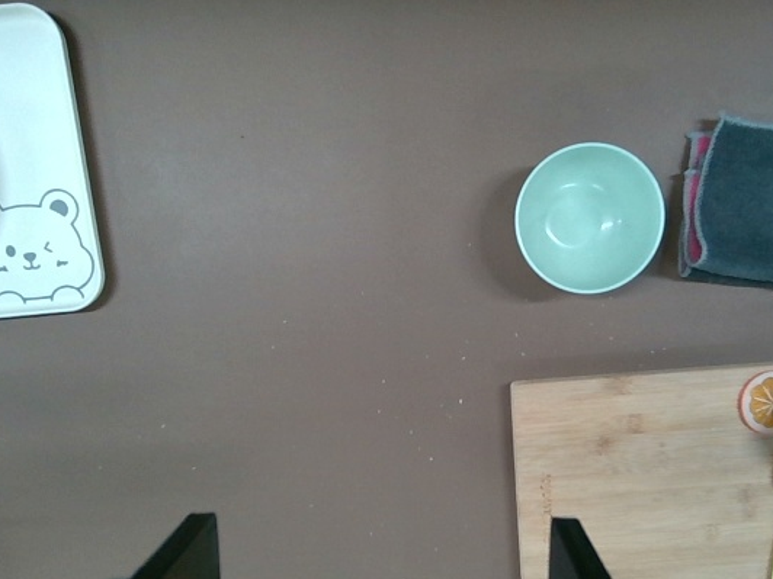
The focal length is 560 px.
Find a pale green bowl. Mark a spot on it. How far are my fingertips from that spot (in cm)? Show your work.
Where the fingertips would meet: pixel (389, 530), depth ≈ 16.4 cm
Pale green bowl: pixel (589, 206), depth ≈ 48.8 cm
Forward = object depth - fingertip depth = 48.8 - 16.4 = 32.4 cm
Right of the fingertips ≈ 15.2 cm
Down from the fingertips ≈ -16.4 cm
Distance = √(forward² + right² + down²) = √(32.4² + 15.2² + (-16.4)²) = 39.4 cm
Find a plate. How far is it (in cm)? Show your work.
Position in the image: (31, 261)
Opposite edges: (31, 6), (31, 314)
Apparent size = 314 - 6 = 308 px
Actual size ≈ 27.1 cm
Depth = focal length × actual size / apparent size = 560 × 27.1 / 308 = 49.3 cm
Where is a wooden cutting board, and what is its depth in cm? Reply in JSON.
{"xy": [650, 457], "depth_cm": 51.7}
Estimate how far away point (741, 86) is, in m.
0.488
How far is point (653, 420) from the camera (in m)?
0.512
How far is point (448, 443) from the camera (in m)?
0.534
